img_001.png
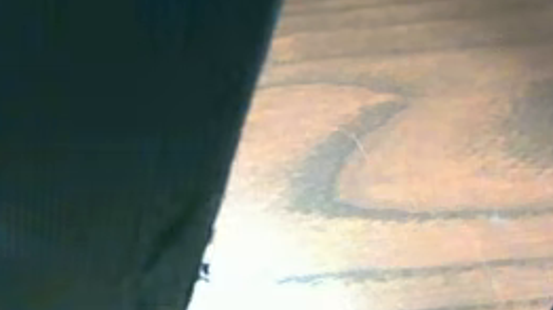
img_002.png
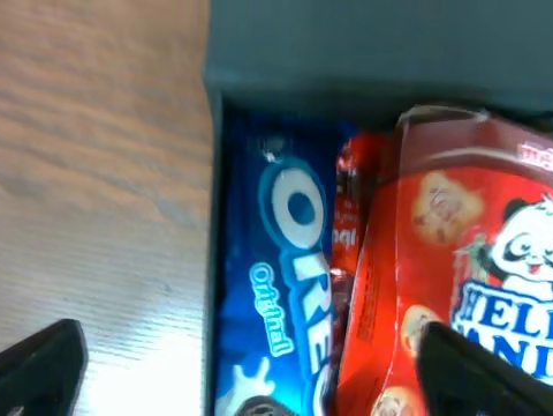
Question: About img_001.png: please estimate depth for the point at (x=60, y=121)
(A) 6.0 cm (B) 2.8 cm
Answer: A

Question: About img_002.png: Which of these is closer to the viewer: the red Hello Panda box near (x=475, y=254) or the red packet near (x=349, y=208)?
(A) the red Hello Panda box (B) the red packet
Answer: A

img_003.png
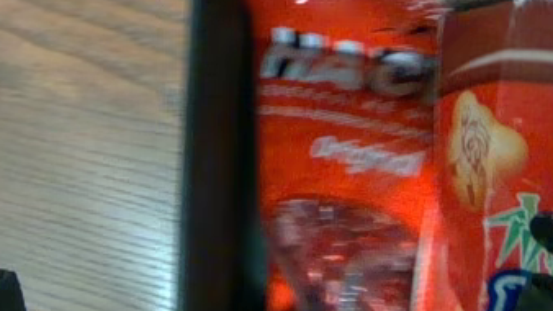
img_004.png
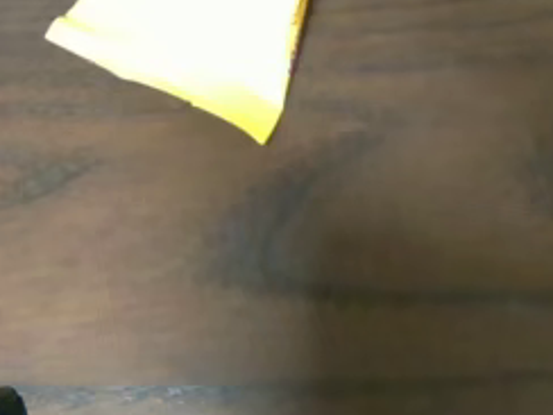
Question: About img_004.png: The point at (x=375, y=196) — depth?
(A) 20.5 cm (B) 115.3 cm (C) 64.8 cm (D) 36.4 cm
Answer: A

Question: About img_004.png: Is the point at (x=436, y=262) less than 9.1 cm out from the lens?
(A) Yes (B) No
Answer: B

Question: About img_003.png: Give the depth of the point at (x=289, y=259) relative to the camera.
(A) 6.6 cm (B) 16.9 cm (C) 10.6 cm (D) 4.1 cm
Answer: B

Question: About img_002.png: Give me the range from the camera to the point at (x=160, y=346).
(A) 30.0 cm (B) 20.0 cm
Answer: B

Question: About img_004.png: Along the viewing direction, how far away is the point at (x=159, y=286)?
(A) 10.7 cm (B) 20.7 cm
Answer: B

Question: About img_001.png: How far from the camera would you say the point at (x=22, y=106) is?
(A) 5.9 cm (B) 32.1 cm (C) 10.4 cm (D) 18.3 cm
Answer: A

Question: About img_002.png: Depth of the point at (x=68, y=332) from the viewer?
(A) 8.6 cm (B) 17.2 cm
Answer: A

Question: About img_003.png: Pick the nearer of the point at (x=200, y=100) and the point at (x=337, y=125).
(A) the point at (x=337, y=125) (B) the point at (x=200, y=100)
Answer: B

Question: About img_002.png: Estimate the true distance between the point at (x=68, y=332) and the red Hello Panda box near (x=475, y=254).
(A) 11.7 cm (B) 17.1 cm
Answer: A

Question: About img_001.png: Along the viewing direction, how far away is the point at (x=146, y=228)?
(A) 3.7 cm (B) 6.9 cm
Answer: B

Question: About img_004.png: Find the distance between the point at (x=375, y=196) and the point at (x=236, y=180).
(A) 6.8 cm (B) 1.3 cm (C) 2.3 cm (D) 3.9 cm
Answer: D

